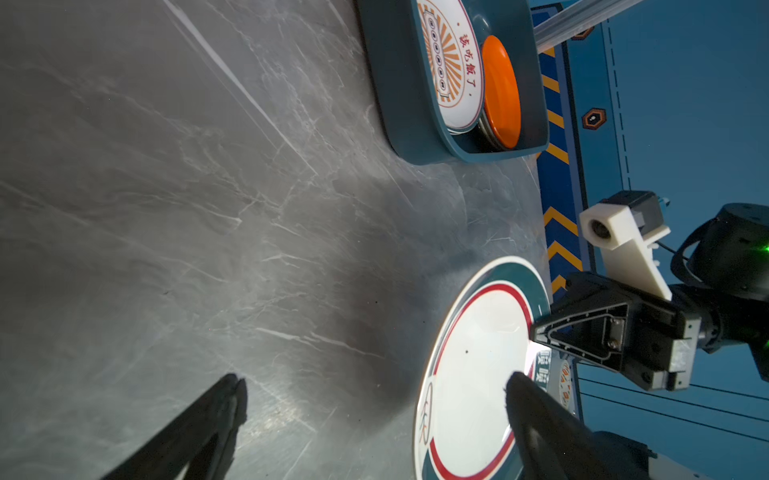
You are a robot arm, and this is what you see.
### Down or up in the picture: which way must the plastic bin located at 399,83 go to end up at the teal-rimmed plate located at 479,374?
Down.

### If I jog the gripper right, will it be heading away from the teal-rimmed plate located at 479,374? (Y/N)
N.

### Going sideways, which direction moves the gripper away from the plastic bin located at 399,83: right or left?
Left.

